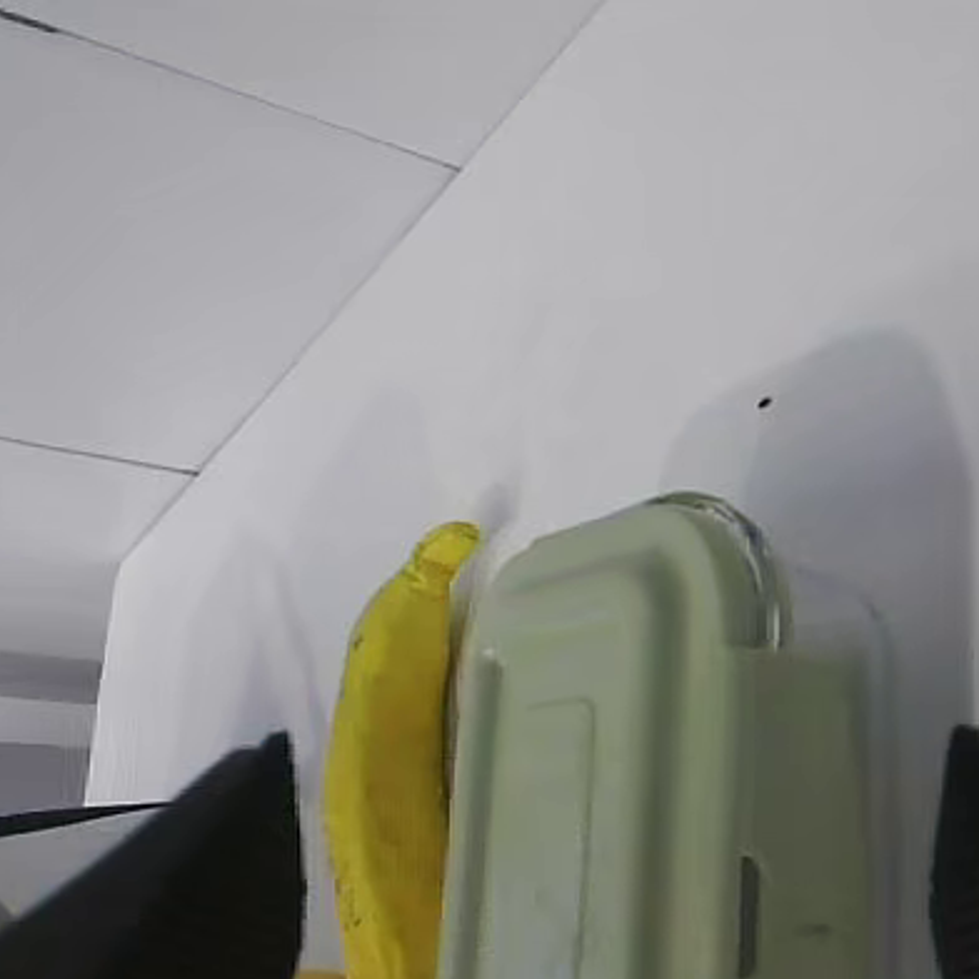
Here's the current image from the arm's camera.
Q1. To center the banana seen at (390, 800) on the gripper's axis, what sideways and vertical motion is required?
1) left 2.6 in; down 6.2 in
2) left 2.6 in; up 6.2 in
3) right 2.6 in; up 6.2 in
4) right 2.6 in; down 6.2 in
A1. 1) left 2.6 in; down 6.2 in

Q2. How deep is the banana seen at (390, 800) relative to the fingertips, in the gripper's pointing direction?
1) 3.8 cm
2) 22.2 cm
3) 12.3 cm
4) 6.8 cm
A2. 2) 22.2 cm

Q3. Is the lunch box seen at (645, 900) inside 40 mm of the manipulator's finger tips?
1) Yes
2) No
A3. 2) No

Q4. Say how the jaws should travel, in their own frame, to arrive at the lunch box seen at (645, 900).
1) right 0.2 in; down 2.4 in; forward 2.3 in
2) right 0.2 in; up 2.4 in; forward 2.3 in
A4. 1) right 0.2 in; down 2.4 in; forward 2.3 in

